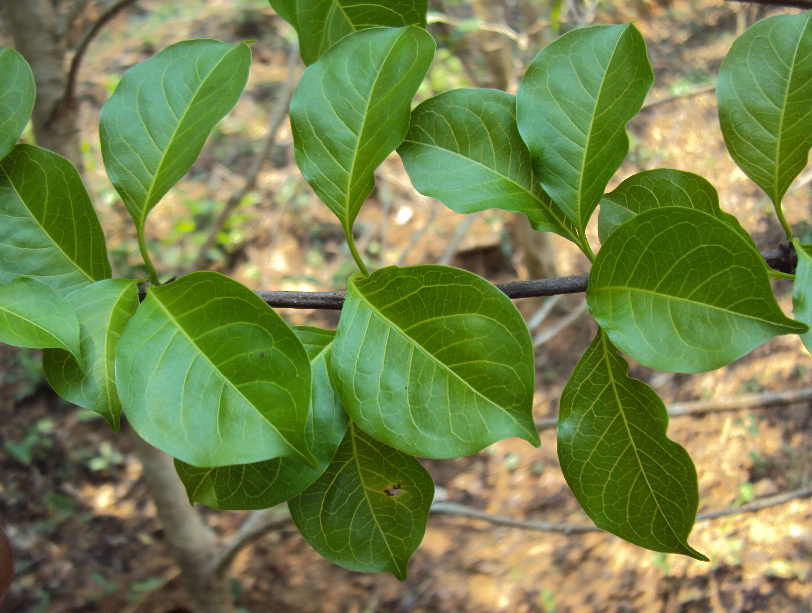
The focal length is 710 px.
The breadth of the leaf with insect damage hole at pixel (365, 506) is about 4.3 centimeters.
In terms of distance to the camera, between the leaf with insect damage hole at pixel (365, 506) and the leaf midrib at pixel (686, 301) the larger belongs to the leaf with insect damage hole.
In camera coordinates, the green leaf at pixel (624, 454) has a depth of 22.3 centimeters.
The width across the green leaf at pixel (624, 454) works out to 3.4 centimeters.
